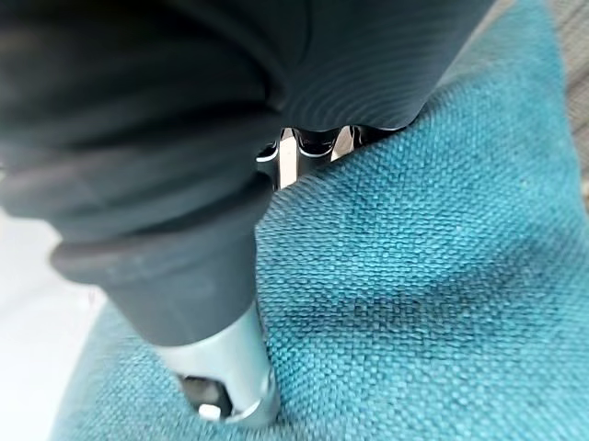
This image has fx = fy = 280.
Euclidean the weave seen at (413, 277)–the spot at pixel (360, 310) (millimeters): 22
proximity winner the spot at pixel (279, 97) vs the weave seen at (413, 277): spot at pixel (279, 97)
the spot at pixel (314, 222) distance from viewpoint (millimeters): 99
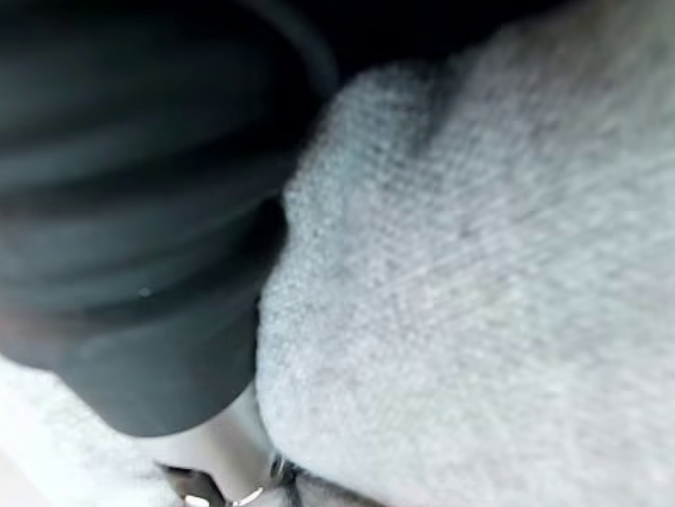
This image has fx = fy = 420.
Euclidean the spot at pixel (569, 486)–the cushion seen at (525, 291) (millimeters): 26
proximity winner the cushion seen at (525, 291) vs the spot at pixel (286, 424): cushion seen at (525, 291)
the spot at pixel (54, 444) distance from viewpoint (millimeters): 89
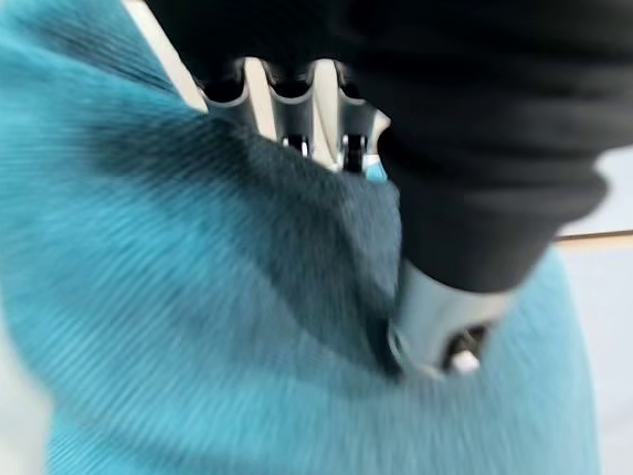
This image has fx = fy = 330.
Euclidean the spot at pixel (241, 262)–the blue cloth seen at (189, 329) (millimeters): 25
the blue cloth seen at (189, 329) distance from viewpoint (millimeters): 100
